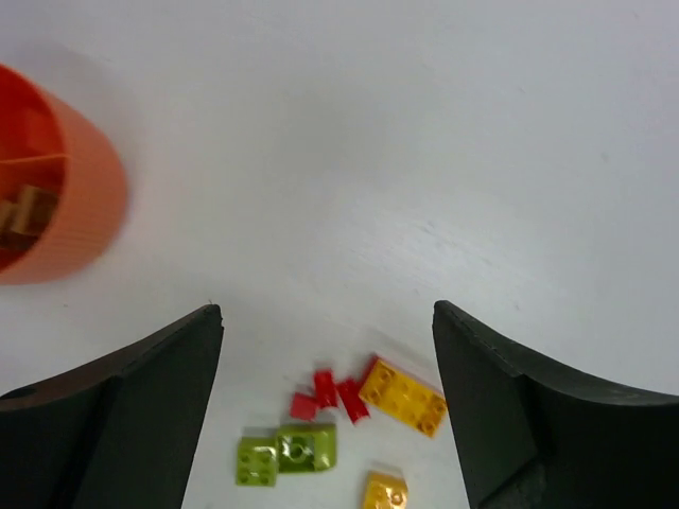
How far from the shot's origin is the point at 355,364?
0.35 meters

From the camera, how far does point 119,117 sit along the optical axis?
36.0 cm

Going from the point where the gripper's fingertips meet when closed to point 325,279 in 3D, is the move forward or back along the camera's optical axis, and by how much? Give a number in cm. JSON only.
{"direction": "forward", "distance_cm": 20.5}

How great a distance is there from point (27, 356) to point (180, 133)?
0.749 feet

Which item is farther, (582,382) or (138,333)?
(138,333)

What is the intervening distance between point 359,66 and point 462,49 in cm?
9.3

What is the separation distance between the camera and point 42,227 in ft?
0.91

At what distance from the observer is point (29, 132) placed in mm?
332

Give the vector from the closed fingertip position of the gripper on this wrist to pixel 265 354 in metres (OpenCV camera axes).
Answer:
(-0.058, 0.062, 0.201)

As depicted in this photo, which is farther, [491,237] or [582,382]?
[491,237]

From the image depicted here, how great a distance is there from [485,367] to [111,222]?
0.33 m

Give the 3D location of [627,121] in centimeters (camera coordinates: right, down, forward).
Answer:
(25.2, -12.0, 36.6)

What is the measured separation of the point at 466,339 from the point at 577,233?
0.999ft

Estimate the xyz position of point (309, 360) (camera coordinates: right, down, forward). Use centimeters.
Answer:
(-2.7, 8.6, 35.0)

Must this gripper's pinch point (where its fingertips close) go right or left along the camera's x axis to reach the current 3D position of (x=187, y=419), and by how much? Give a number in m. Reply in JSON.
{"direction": "left", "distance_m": 0.038}

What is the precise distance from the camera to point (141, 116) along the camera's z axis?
0.36m

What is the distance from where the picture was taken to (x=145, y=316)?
1.150 ft

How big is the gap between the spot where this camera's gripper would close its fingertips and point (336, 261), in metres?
0.21

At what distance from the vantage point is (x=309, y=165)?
0.36 m

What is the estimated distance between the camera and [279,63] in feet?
1.20

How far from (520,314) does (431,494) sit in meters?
0.17

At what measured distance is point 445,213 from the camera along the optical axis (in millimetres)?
359

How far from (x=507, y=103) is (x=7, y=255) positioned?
0.40 metres

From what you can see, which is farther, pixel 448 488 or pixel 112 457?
pixel 448 488

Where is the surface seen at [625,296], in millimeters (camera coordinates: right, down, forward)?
(244, 33, 356)
